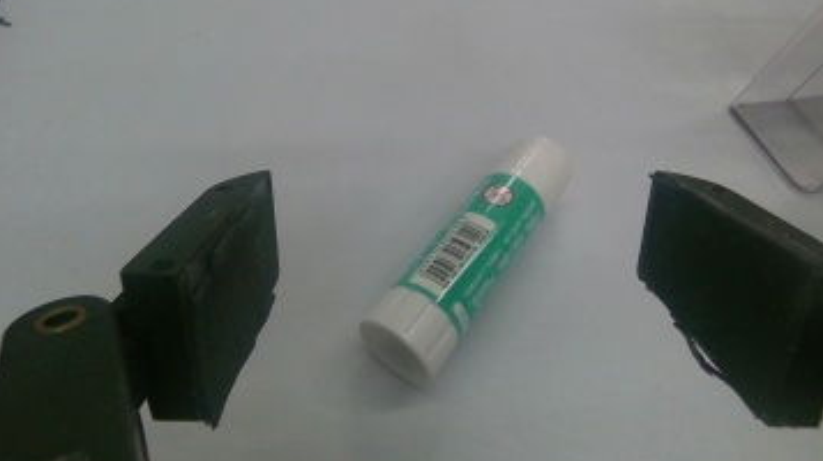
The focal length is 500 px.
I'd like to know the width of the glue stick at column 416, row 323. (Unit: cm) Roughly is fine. Somewhere near 2 cm.
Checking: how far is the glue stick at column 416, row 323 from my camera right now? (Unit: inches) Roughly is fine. That's 5 in.
